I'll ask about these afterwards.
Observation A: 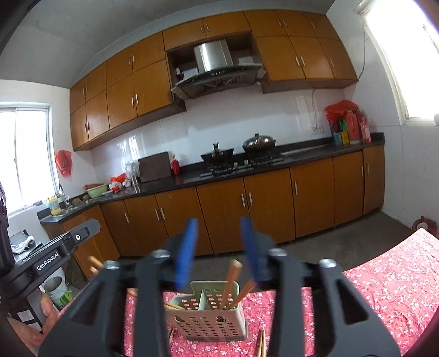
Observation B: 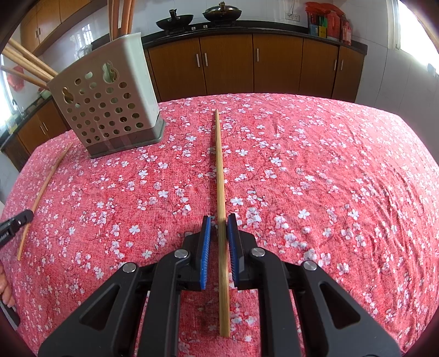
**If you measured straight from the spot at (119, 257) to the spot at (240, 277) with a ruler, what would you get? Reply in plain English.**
Between the spot at (119, 257) and the spot at (240, 277), the distance is 0.11 metres.

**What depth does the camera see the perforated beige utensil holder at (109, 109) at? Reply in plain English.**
From where the picture was taken, the perforated beige utensil holder at (109, 109) is about 0.16 metres away.

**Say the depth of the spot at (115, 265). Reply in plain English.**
The z-distance from the camera to the spot at (115, 265) is 0.11 metres.

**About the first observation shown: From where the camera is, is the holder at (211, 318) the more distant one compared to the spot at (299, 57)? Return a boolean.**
false

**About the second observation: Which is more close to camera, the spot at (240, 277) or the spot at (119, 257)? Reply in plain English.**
Between the spot at (240, 277) and the spot at (119, 257), the one more in the foreground is the spot at (240, 277).

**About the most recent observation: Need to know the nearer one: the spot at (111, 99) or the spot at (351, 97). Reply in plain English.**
Of the spot at (111, 99) and the spot at (351, 97), the camera is closer to the spot at (111, 99).

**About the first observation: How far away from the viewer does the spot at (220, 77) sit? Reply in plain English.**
Relative to the camera, the spot at (220, 77) sits at a depth of 1.31 metres.

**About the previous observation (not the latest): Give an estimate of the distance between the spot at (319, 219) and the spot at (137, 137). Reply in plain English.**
Measured in 3D, the distance from the spot at (319, 219) to the spot at (137, 137) is 2.20 metres.

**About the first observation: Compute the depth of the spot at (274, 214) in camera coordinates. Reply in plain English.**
The distance from the camera to the spot at (274, 214) is 1.33 metres.

